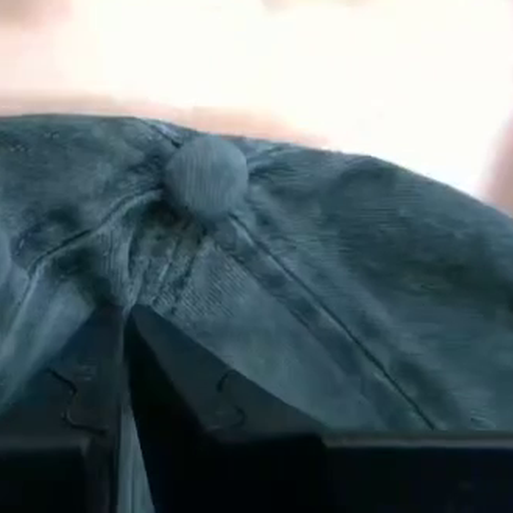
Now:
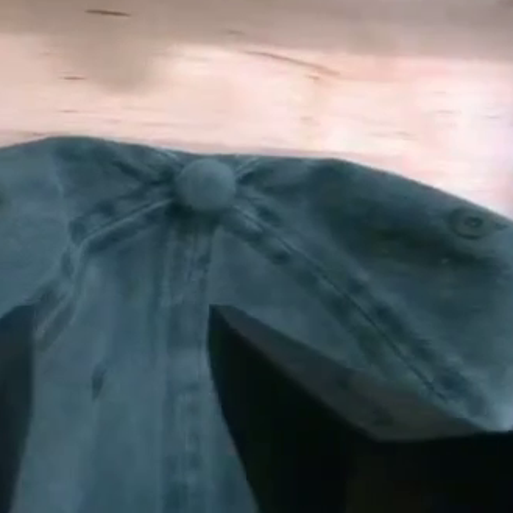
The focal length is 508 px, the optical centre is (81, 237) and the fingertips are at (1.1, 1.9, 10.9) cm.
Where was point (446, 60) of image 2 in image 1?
out of view
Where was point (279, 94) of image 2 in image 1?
[216, 25]
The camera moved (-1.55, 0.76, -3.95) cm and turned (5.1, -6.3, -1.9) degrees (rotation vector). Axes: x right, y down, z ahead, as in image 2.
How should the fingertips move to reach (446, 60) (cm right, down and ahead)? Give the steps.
In image 1: out of view, so can't triangulate
Estimated depth ≈ 14.6 cm
Right of the camera ≈ 10.6 cm
Down from the camera ≈ -5.2 cm
Offset = (right, down, depth) - fingertips = (10.6, -5.2, 14.6) - (1.1, 1.9, 10.9) = (9.5, -7.1, 3.7) cm
Between the fingers? no
